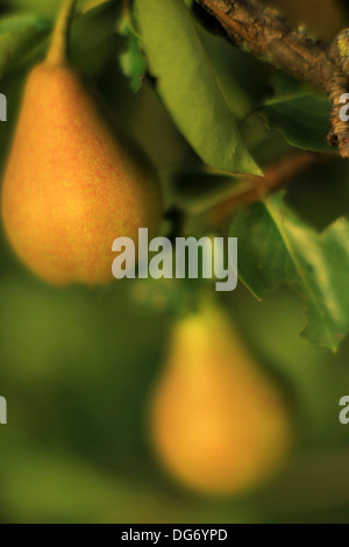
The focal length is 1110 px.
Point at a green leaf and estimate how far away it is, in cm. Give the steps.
Location: (132, 54)
Opposite edges: (127, 13), (137, 90)
Size in pixels = √((137 - 127)² + (90 - 13)²) = 78 px
Actual size ≈ 2.8 cm
Distance = focal length × actual size / size in pixels = 1110 × 2.8 / 78 = 39.8 cm
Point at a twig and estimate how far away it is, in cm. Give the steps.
Location: (268, 182)
Opposite edges: (209, 215), (332, 154)
Size in pixels = √((332 - 209)² + (215 - 154)²) = 137 px
Actual size ≈ 6.0 cm
Distance = focal length × actual size / size in pixels = 1110 × 6.0 / 137 = 48.6 cm
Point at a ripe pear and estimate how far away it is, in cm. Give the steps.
Location: (218, 410)
Opposite edges: (194, 314), (236, 494)
Size in pixels = √((236 - 194)² + (494 - 314)²) = 185 px
Actual size ≈ 9.2 cm
Distance = focal length × actual size / size in pixels = 1110 × 9.2 / 185 = 55.2 cm
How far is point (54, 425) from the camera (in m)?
0.675
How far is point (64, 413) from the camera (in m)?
0.679
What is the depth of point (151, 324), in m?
0.660
